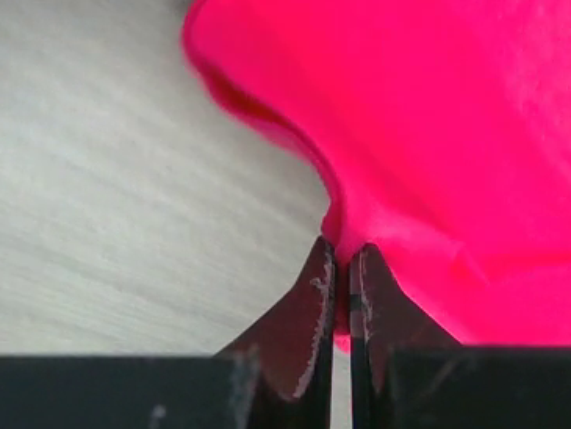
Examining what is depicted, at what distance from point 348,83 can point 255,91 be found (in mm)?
45

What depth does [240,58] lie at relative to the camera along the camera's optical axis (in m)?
0.248

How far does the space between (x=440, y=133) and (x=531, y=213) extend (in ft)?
0.340

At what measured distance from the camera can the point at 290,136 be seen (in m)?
0.272

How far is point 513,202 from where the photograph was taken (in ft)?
1.180

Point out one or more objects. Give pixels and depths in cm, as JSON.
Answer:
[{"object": "cloth", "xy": [548, 58], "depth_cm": 31.7}]

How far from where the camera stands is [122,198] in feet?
0.852

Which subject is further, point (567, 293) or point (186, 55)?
point (567, 293)

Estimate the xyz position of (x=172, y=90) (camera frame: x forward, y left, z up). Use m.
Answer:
(0.244, 0.043, 0.049)

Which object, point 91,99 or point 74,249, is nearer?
point 91,99

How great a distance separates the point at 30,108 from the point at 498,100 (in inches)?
8.79

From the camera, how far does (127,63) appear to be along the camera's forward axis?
0.760 feet

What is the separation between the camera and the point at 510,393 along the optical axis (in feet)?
0.105

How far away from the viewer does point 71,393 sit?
0.114 feet

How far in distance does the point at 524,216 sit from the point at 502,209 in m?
0.023

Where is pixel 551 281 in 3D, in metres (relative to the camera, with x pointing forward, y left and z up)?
(0.412, -0.185, -0.047)

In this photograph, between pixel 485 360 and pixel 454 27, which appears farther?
pixel 454 27

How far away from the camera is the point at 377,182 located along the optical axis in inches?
12.13
